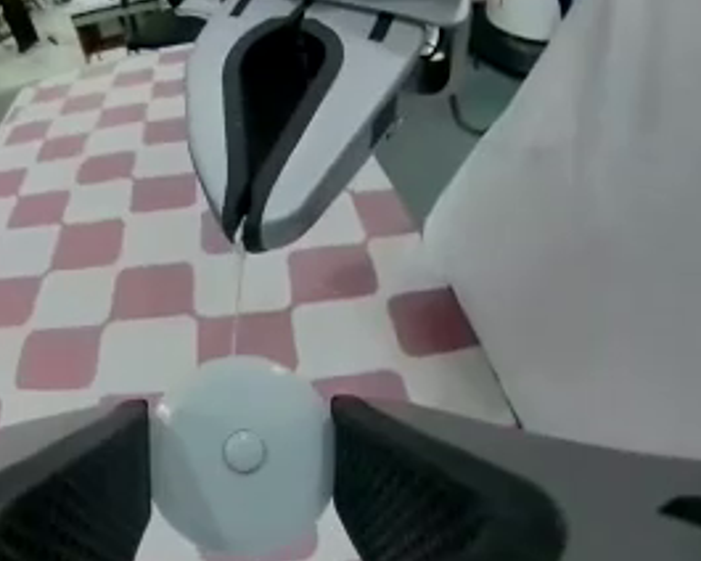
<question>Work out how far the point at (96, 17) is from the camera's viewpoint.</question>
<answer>1682 millimetres</answer>
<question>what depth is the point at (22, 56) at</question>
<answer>2776 millimetres</answer>
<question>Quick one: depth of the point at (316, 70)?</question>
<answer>155 millimetres</answer>
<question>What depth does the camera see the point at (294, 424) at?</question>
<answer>103 millimetres</answer>
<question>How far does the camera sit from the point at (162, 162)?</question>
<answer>469 millimetres</answer>
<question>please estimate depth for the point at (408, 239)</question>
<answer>439 millimetres</answer>
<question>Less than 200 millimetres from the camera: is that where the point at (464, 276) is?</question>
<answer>No</answer>
